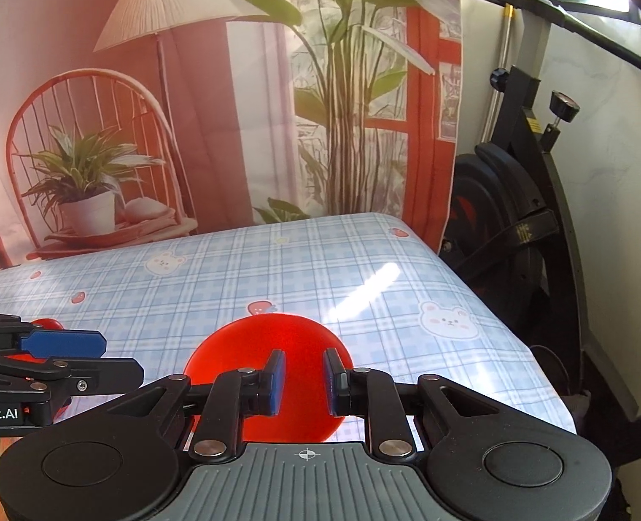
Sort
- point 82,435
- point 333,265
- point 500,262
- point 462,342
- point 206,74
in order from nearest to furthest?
point 82,435, point 462,342, point 333,265, point 206,74, point 500,262

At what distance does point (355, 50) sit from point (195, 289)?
0.432 metres

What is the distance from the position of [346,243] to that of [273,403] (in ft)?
1.117

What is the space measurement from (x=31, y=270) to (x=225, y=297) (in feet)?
1.495

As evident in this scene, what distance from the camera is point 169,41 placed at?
36.8cm

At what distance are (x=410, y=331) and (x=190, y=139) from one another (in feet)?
1.504

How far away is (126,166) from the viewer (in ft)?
1.577

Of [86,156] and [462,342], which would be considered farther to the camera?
[86,156]

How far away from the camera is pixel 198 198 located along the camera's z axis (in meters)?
0.560

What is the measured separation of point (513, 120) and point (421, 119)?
19.8cm

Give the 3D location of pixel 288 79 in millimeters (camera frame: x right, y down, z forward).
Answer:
(-48, -294, 449)

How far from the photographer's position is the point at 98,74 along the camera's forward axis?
14.35 inches

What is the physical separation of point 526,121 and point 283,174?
472 millimetres

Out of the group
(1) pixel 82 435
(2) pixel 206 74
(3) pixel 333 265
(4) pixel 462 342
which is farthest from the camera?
(2) pixel 206 74

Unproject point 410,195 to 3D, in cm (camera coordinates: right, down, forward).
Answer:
(17.5, -12.8, 58.8)

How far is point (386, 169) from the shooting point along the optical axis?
0.555m

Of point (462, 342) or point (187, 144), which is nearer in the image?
point (462, 342)

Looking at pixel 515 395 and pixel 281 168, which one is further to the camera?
pixel 281 168

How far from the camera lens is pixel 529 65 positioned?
15.70 inches

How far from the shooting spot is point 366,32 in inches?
15.95

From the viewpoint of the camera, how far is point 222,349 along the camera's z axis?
20.0 centimetres

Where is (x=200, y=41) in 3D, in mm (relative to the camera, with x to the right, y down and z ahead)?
(-180, -348, 382)

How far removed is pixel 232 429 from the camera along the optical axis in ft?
0.195
